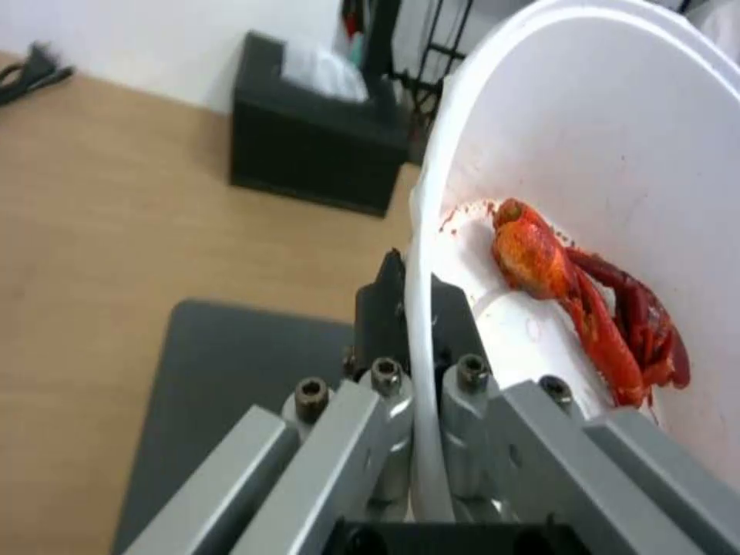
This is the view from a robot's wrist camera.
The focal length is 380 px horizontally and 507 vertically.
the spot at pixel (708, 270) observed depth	200 millimeters
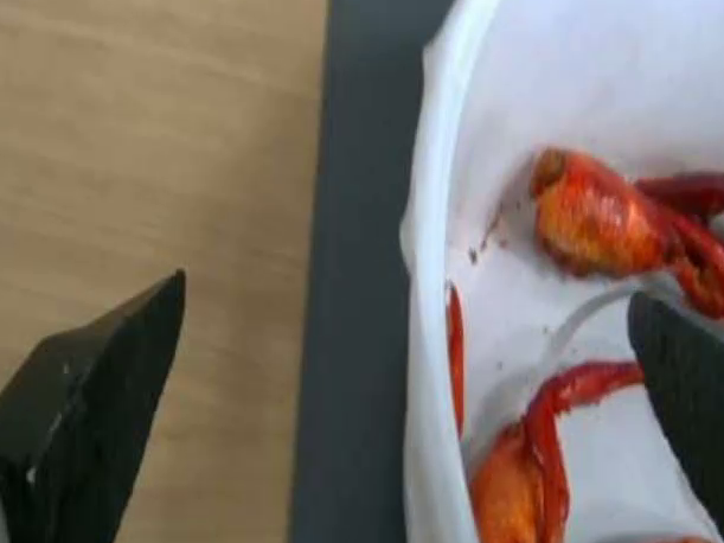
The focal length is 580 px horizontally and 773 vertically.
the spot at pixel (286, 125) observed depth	225 millimeters
